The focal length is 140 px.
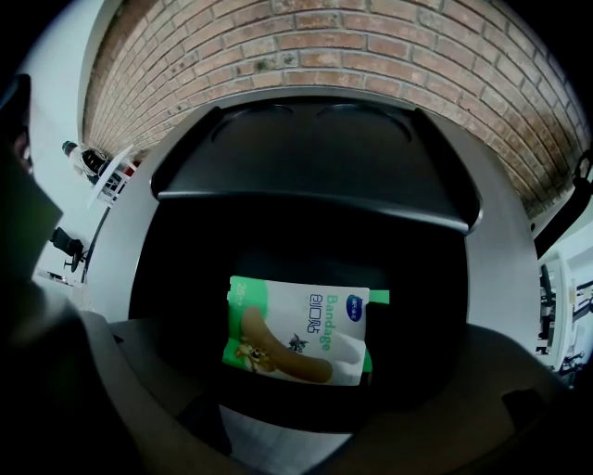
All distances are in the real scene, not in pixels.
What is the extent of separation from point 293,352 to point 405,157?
145 mm

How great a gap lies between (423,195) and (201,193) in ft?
0.41

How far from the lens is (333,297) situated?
0.09 m

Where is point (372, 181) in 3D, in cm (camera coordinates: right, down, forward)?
(3.9, -2.7, 6.4)

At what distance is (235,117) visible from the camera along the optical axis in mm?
109

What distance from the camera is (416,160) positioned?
0.07 metres

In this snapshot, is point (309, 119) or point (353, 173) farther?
point (309, 119)

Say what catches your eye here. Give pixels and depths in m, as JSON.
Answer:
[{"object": "small package", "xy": [301, 329], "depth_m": 0.082}, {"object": "lid", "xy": [315, 139], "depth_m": 0.080}]

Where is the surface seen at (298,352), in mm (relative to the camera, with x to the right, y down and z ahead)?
(1, 77, 76)

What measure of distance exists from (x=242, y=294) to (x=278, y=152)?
99 millimetres

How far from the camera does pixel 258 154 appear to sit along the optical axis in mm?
79

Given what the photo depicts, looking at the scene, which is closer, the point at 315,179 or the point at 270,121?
the point at 315,179

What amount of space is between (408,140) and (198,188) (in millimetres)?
150

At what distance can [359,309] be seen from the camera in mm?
84

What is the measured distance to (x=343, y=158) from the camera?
71mm

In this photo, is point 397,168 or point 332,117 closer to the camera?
point 397,168

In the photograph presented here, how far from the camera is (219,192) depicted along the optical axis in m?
0.07

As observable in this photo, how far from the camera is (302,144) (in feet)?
0.26
